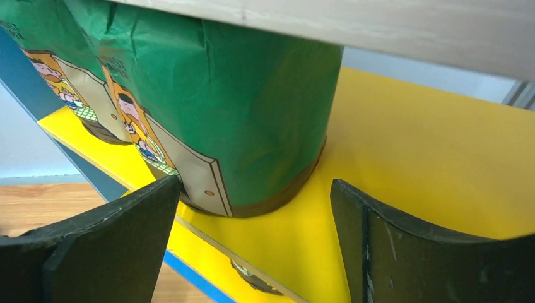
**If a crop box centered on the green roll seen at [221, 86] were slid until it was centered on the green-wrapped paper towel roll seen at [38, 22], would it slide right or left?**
Left

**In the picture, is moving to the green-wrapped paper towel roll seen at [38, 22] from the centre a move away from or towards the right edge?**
Away from

